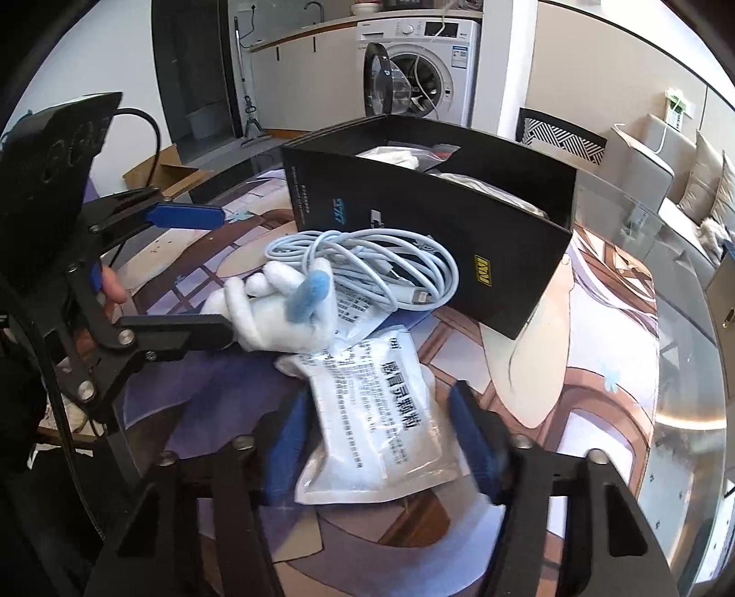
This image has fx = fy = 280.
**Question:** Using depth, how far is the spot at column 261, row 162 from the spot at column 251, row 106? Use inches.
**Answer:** 83.6 in

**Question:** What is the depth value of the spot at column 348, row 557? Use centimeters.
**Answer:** 8.3 cm

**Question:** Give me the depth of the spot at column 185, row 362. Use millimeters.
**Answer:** 138 mm

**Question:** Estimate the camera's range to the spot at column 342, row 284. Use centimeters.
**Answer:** 14.0 cm

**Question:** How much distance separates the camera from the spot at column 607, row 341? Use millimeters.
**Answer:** 144 mm

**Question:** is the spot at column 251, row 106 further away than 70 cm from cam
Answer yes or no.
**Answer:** Yes

